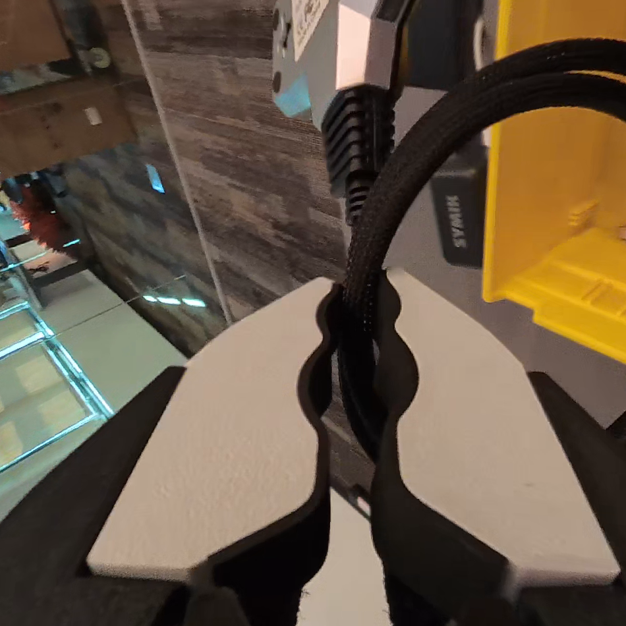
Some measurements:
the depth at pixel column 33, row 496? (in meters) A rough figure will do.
0.07 meters.
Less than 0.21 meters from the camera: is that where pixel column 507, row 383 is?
yes
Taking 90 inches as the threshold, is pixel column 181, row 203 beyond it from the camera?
yes
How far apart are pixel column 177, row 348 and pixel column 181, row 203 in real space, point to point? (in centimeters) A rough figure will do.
It comes to 183 centimeters.
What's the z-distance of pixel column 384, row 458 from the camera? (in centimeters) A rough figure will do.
The camera is 8 centimeters from pixel column 384, row 458.
